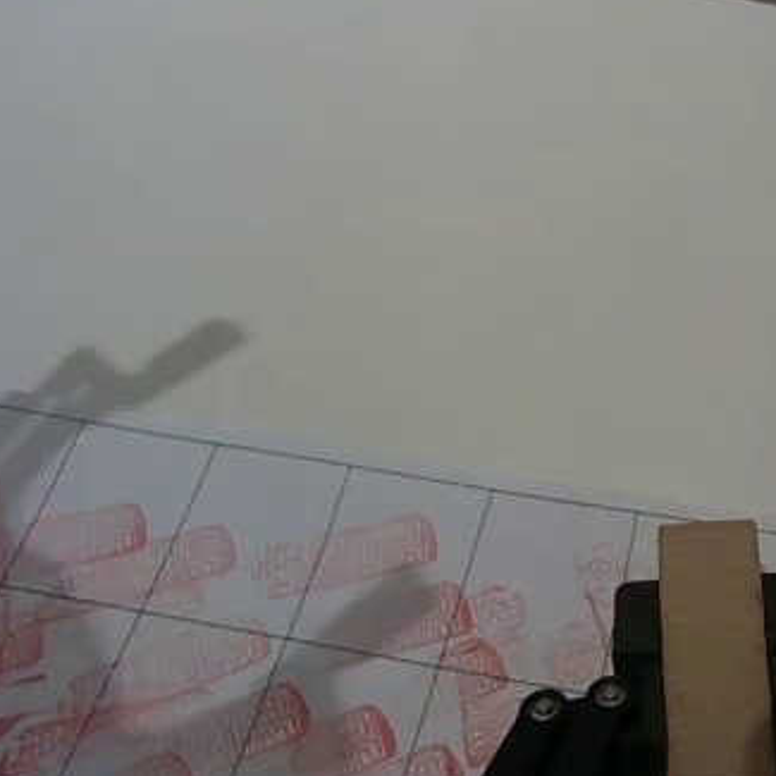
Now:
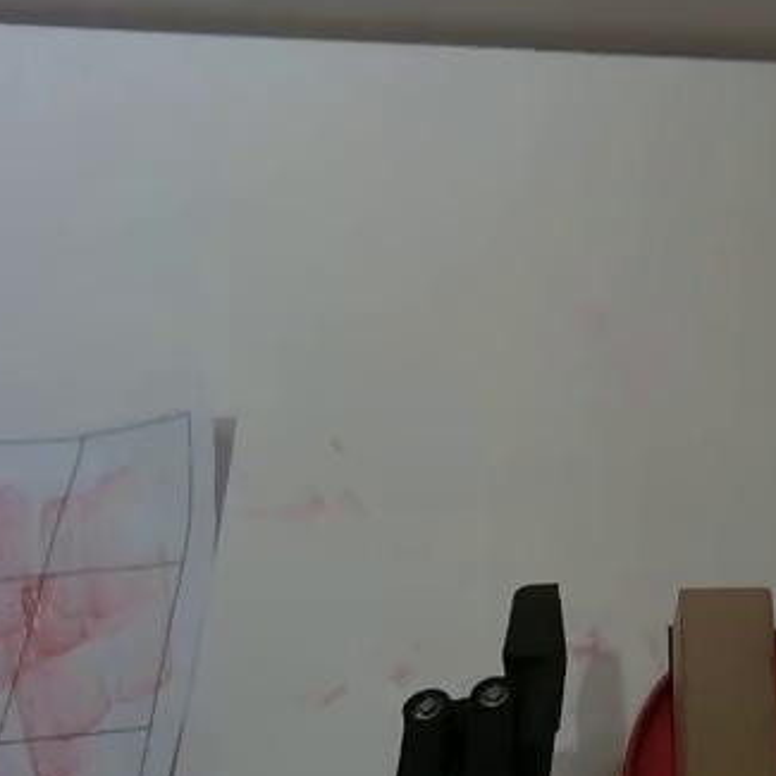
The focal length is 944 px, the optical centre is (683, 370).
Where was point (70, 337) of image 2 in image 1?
[747, 342]
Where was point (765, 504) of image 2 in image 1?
out of view
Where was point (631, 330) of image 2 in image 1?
out of view
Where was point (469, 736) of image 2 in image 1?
on the gripper
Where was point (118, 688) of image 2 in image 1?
out of view
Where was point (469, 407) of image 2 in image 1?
out of view
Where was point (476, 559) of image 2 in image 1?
out of view
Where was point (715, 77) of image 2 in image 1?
out of view
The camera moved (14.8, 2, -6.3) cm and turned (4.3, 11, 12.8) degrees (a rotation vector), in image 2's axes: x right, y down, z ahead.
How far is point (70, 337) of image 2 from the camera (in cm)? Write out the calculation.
Match in image 1: (747, 342)
Lens distortion: too large to triangulate
Depth by eye ≈ 26.3 cm
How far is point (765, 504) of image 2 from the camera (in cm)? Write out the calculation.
Match in image 1: out of view, so can't triangulate
Depth by eye ≈ 24.5 cm
